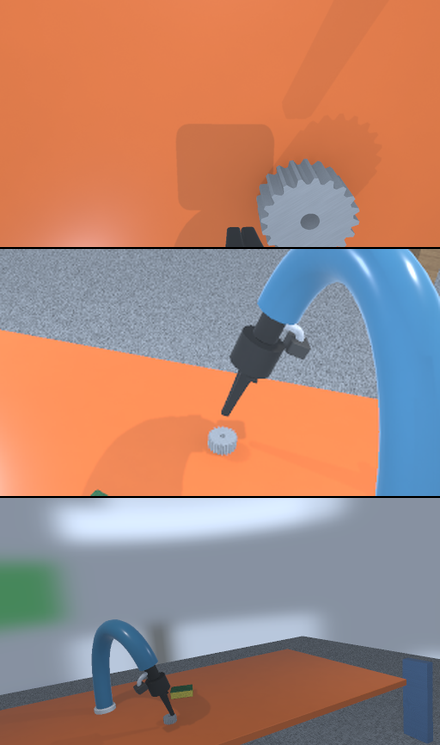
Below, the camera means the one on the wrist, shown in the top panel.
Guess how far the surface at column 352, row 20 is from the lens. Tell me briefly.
Somewhere near 16.2 centimeters.

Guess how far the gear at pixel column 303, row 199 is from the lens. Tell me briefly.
Somewhere near 17.0 centimeters.

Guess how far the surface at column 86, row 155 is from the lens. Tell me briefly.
Somewhere near 18.5 centimeters.

